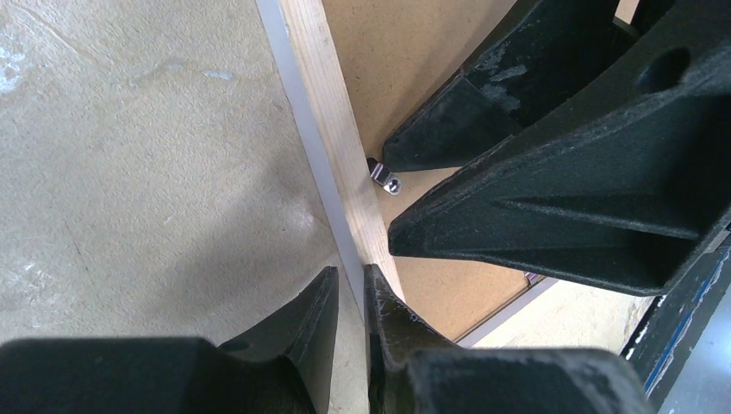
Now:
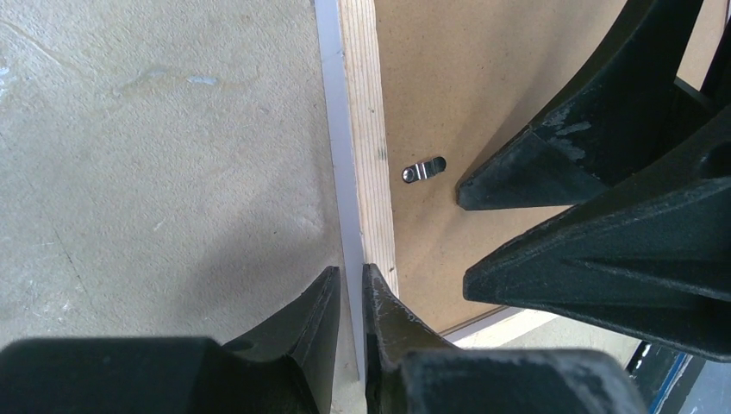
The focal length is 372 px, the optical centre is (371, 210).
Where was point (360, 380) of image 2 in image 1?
[361, 379]
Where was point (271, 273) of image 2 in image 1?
[277, 270]
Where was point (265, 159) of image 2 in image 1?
[277, 157]
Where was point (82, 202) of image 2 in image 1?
[93, 193]
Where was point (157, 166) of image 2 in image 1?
[170, 160]
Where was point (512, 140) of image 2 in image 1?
moved
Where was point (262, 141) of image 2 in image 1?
[274, 137]
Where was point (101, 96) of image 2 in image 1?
[117, 86]
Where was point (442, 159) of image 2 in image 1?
moved
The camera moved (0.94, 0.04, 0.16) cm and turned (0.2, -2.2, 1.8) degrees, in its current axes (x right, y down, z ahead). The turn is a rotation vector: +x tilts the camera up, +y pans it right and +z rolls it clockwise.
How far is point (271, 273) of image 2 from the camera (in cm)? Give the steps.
In image 1: (277, 270)
Lens distortion: small
With the camera's turn undone = (277, 270) rotated by (-0.2, 2.2, -1.8) degrees = (294, 273)
Shift in x = 294 - 271 = 23 px
Pixels from centre = 294 - 371 = -77 px
Depth = (focal length · move right - pixels from centre · move ahead) / shift = (372 · 0.94 - (-77) · 0.16) / 23 = (349.68 - (-12.32)) / 23 = 362 / 23 = 15.7 cm
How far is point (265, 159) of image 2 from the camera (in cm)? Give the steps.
In image 1: (277, 157)
Lens distortion: small
With the camera's turn undone = (277, 157) rotated by (-0.2, 2.2, -1.8) degrees = (291, 162)
Shift in x = 291 - 265 = 26 px
Pixels from centre = 291 - 371 = -80 px
Depth = (focal length · move right - pixels from centre · move ahead) / shift = (372 · 0.94 - (-80) · 0.16) / 26 = (349.68 - (-12.8)) / 26 = 362.48 / 26 = 13.9 cm
